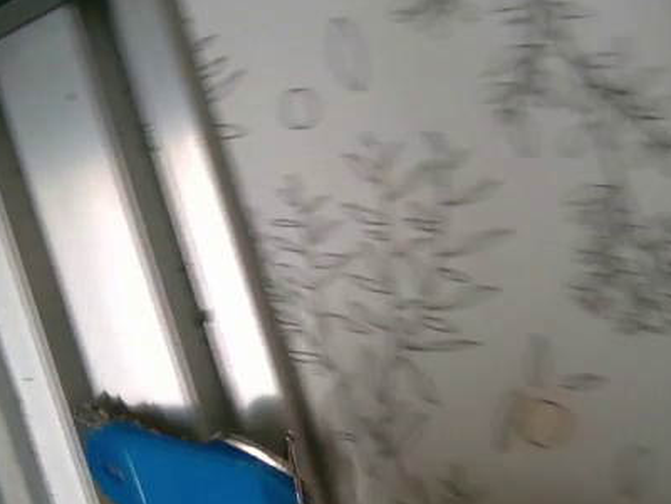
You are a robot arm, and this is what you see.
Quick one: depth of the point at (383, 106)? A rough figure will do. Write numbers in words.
one hundred three millimetres
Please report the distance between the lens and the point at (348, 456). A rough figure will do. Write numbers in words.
one hundred ten millimetres
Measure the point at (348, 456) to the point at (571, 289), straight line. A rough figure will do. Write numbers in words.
forty-five millimetres
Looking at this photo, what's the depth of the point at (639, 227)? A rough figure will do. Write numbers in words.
ninety-five millimetres
